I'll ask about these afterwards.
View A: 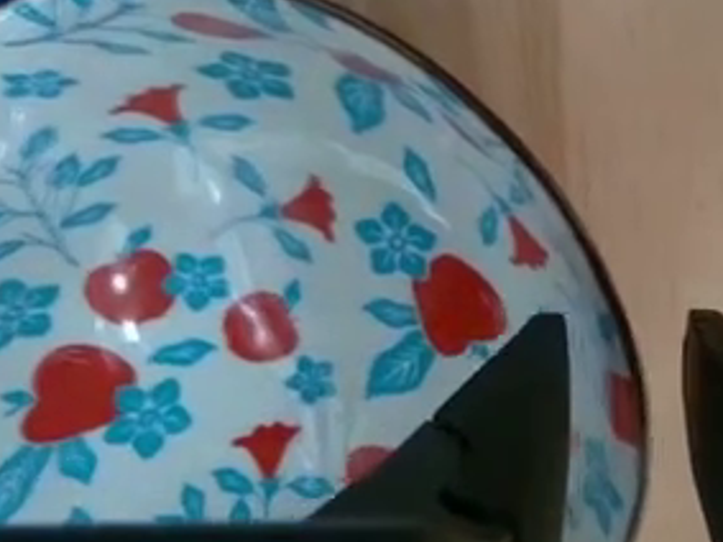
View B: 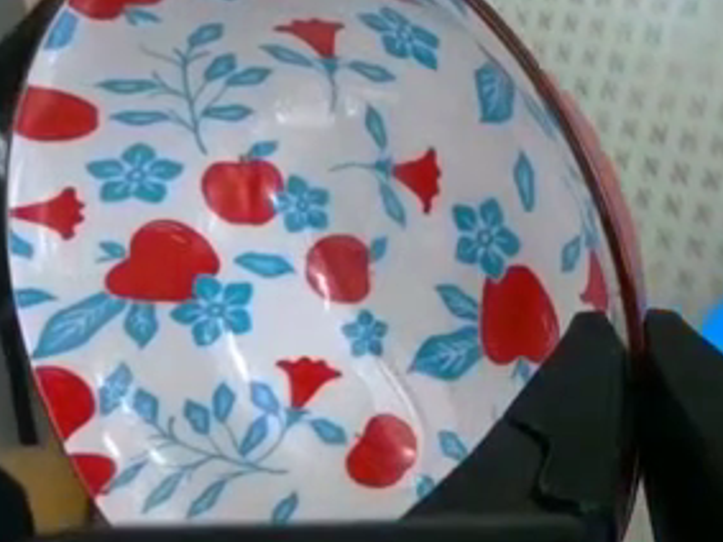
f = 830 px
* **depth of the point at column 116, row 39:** 160 mm
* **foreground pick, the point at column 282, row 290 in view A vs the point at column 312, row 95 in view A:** The point at column 312, row 95 in view A
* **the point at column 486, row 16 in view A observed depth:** 148 mm
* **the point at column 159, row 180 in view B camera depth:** 174 mm
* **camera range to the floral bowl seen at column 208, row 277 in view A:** 176 mm
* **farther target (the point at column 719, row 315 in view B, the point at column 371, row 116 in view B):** The point at column 719, row 315 in view B
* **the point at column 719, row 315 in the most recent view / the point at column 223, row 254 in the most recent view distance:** 123 mm
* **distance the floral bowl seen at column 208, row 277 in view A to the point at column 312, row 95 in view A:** 48 mm
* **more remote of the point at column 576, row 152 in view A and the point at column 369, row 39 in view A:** The point at column 576, row 152 in view A
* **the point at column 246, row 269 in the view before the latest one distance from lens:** 176 mm
